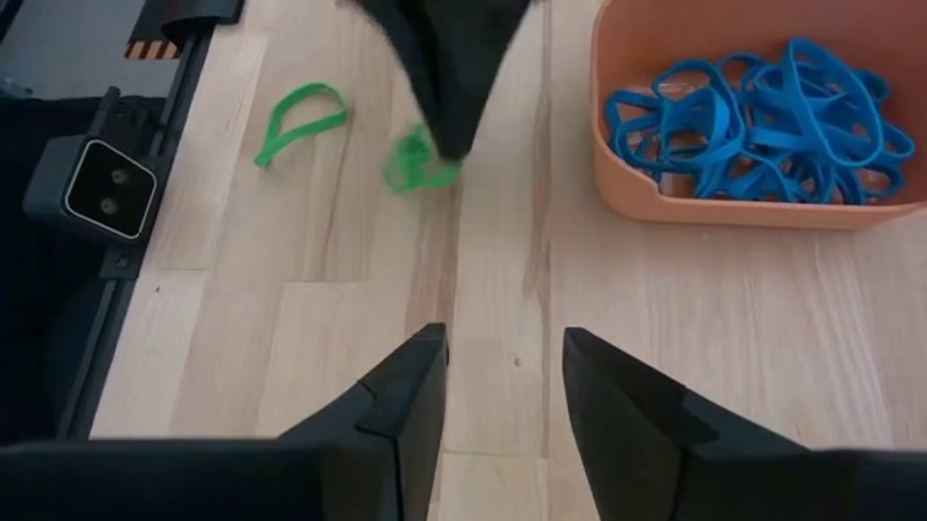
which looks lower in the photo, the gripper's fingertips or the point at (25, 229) The gripper's fingertips
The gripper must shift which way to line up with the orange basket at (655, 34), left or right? Right
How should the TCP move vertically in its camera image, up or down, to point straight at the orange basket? Up
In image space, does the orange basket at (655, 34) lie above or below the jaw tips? Above
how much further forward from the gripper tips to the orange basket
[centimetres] Roughly 15.5 cm
